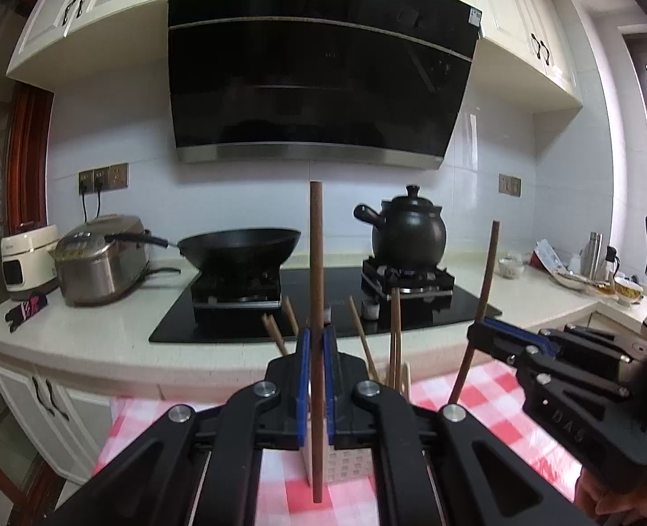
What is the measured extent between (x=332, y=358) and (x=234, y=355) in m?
0.382

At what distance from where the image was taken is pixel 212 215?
0.896m

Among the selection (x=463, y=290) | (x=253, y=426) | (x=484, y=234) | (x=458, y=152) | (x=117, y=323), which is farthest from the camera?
(x=484, y=234)

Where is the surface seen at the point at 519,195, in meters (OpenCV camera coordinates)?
(1.000, -0.344, 1.118)

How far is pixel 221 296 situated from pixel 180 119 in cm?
53.3

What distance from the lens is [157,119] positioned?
762 mm

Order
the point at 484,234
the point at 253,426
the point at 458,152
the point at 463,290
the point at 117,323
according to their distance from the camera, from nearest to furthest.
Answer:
the point at 253,426 < the point at 117,323 < the point at 463,290 < the point at 458,152 < the point at 484,234

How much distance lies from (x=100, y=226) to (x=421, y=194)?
1108 millimetres

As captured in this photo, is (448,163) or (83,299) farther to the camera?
(448,163)

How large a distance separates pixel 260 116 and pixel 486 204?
1.016 m

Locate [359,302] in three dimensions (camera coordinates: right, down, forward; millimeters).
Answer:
(85, 93, 649)

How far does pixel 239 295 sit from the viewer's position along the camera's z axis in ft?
2.013

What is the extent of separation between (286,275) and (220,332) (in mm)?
373

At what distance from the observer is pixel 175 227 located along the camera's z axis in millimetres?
877

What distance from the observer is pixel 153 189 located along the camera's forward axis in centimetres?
82.7

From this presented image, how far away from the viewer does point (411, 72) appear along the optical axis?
0.650 meters

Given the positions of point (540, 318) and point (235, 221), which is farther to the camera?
point (235, 221)

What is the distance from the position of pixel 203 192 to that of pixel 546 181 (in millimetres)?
1597

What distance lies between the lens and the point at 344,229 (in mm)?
1001

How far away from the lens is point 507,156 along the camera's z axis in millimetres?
1052

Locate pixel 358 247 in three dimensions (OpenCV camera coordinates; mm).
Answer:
(132, -57, 1030)

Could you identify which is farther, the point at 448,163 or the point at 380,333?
the point at 448,163

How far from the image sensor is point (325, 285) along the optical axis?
76.4 cm
